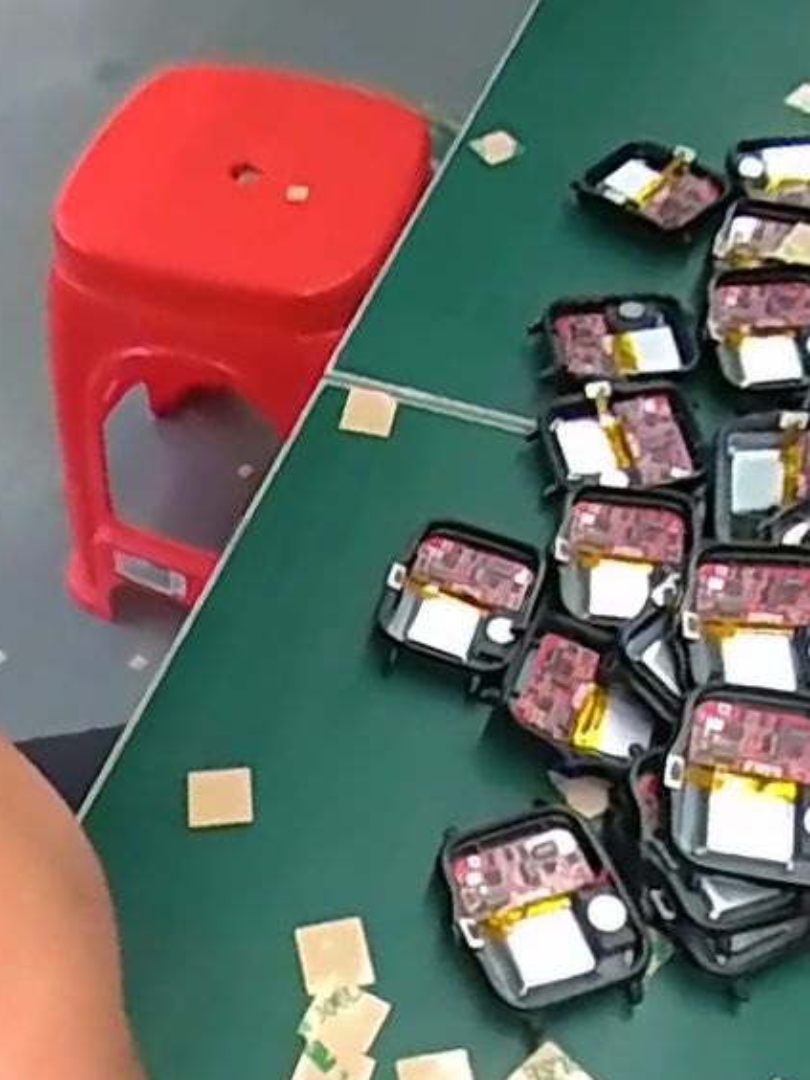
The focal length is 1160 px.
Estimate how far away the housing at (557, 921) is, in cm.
25.8
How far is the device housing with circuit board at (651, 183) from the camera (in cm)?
39.3
